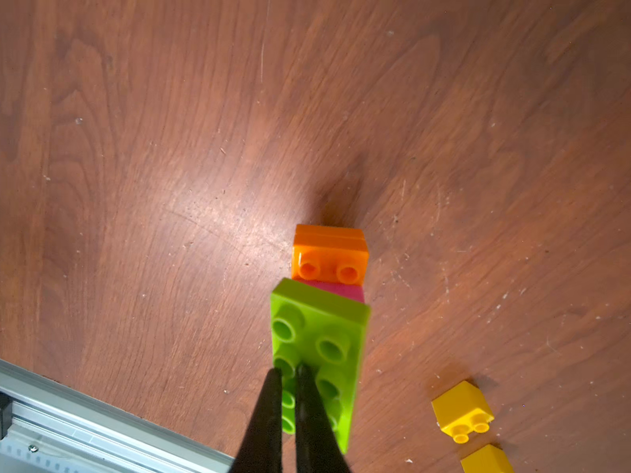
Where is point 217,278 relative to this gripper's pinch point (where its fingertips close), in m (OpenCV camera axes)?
(-0.057, -0.024, 0.074)

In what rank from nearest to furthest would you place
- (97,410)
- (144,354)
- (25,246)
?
1. (25,246)
2. (144,354)
3. (97,410)

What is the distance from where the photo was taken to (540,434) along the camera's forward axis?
22.6 centimetres

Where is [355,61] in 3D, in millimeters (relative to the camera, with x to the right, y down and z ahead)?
(17, -72, 118)

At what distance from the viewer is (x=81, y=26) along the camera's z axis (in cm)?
11.2

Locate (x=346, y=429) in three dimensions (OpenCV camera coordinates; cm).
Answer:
(1.1, 6.4, 9.7)

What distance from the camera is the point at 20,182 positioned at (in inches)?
5.64

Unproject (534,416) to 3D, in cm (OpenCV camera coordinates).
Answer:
(16.3, 12.5, 21.7)

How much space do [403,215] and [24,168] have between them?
21.9 cm

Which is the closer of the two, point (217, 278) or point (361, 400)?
point (217, 278)

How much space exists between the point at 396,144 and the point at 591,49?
79mm

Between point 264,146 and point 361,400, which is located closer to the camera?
point 264,146

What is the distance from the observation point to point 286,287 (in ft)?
0.289

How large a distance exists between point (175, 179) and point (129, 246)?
0.190 ft

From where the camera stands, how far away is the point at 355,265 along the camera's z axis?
111mm

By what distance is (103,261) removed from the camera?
16.7 cm

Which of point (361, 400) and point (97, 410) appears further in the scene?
point (97, 410)

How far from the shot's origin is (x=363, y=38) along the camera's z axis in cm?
11.5

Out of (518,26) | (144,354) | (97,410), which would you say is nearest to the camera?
(518,26)

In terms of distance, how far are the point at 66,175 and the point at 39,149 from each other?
0.058ft

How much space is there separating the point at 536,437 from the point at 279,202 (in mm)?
266

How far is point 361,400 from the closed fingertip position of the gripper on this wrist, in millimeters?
148

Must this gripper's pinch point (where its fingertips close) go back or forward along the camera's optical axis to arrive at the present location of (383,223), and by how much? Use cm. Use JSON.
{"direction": "forward", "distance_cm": 5.5}

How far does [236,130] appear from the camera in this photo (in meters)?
0.131

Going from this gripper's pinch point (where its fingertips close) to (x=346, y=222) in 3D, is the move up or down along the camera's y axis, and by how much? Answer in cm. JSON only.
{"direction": "up", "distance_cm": 5.7}

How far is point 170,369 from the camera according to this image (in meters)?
0.212

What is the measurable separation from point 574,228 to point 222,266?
195 millimetres
